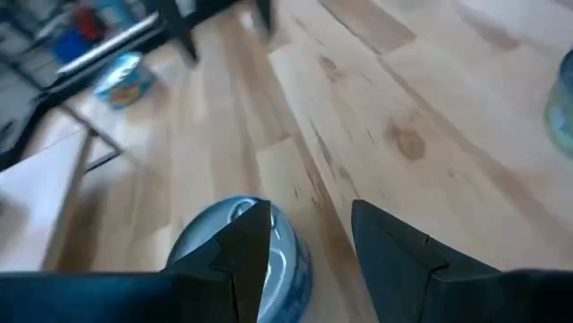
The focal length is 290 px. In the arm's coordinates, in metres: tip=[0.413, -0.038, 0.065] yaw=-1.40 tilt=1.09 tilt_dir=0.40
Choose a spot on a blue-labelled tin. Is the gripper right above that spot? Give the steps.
Blue-labelled tin: at (560, 104)
Going straight down, the gripper lands at: (359, 278)
Error right in the picture ≈ 0.120 m
Error up in the picture ≈ 0.062 m
Picture right, in the arm's axes = (cos(yaw), sin(yaw)) = (cos(-1.40), sin(-1.40)) = (0.170, -0.985)
Picture up, in the arm's axes = (-sin(yaw), cos(yaw)) = (0.985, 0.170)
Move = error right · picture right + error up · picture up = 0.120 · (0.170, -0.985) + 0.062 · (0.985, 0.170) = (0.081, -0.108) m
Target = tip + move = (0.413, -0.038) + (0.081, -0.108) = (0.494, -0.146) m
Length of the move = √(0.081² + (-0.108)²) = 0.135 m
Lined up (within 0.02 m)? 0.135 ≥ 0.02, so no
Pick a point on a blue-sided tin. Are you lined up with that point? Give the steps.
Blue-sided tin: at (126, 80)
Going straight down, the gripper lands at: (359, 278)
Error right in the picture ≈ -0.262 m
Error up in the picture ≈ 0.281 m
Picture right, in the arm's axes = (cos(yaw), sin(yaw)) = (cos(-1.40), sin(-1.40)) = (0.170, -0.985)
Picture up, in the arm's axes = (-sin(yaw), cos(yaw)) = (0.985, 0.170)
Move = error right · picture right + error up · picture up = -0.262 · (0.170, -0.985) + 0.281 · (0.985, 0.170) = (0.232, 0.306) m
Target = tip + move = (0.413, -0.038) + (0.232, 0.306) = (0.645, 0.268) m
Length of the move = √(0.232² + 0.306²) = 0.384 m
Lined up (within 0.02 m)? 0.384 ≥ 0.02, so no
